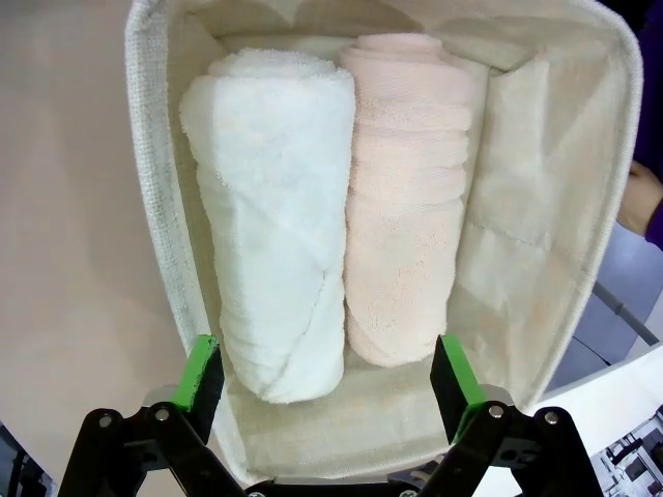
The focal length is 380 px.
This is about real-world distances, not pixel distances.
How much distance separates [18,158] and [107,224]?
8.3 centimetres

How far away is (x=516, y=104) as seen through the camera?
214mm

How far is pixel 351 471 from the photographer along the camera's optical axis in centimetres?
22.6

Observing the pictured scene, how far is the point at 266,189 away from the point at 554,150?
0.174 metres

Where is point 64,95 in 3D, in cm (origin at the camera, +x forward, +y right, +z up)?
(17.8, -16.5, 9.9)

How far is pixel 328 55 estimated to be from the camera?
203 mm

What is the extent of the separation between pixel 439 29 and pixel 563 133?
9.6 centimetres

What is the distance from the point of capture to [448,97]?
169 mm

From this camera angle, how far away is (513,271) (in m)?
0.251

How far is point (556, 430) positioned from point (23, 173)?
308 millimetres

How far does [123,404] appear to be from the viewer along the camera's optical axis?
31.0cm

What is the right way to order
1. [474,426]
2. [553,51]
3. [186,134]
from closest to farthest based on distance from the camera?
[474,426] → [186,134] → [553,51]

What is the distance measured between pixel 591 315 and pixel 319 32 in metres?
1.629

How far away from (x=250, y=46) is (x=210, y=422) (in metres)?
0.190

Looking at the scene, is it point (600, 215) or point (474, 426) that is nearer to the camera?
point (474, 426)

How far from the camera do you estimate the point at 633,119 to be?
14.1cm

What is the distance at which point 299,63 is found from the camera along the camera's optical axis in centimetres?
14.0

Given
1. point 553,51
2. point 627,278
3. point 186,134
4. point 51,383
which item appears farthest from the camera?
point 627,278

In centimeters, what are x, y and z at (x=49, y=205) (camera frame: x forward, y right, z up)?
(20.8, -19.4, 3.4)

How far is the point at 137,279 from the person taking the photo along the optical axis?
0.251 m

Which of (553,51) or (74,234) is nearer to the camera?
(553,51)

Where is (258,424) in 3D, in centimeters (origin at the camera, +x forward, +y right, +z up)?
(24.0, -5.0, -11.6)

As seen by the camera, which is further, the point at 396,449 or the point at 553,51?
the point at 396,449
